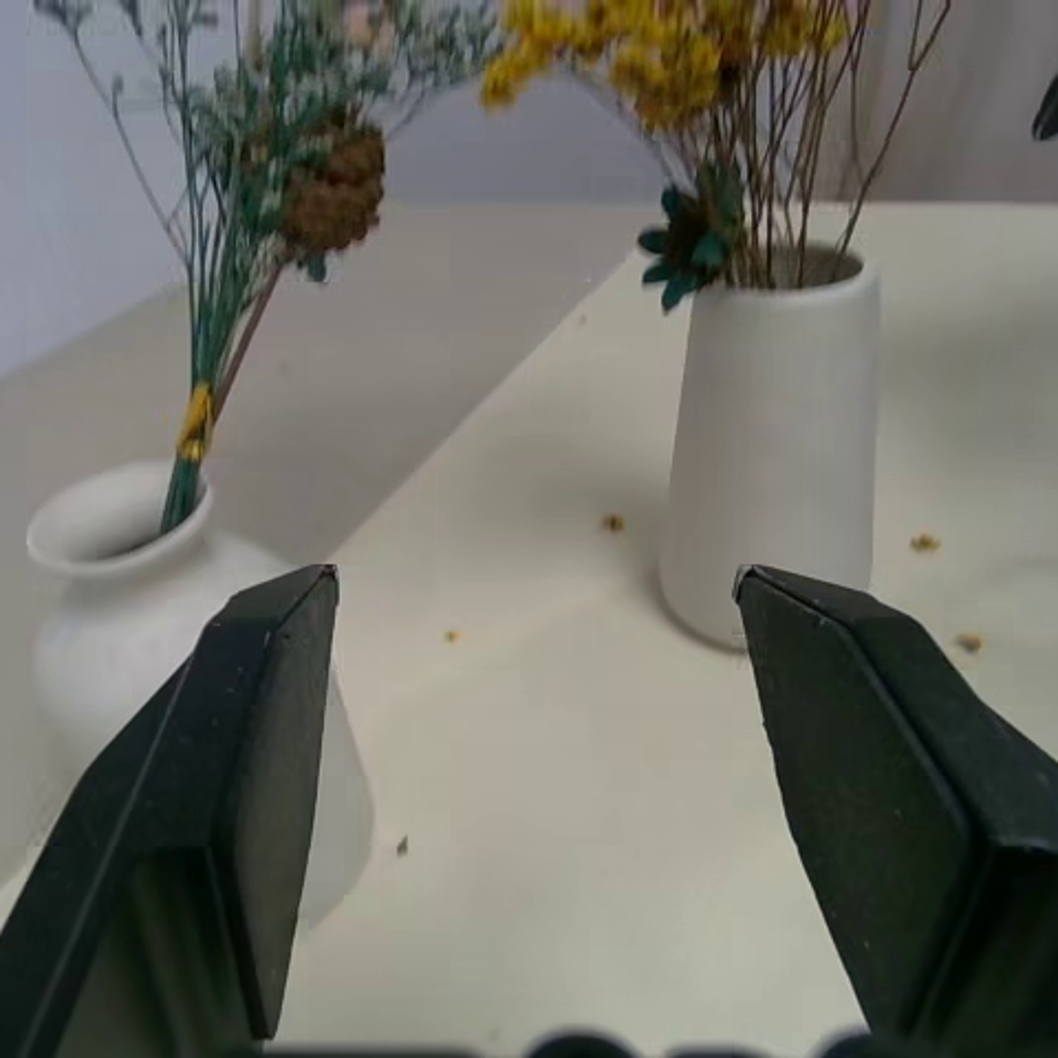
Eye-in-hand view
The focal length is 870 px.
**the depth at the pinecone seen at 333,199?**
0.209 metres

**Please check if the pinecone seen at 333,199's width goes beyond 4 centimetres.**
nope

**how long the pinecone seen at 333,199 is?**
0.031 metres

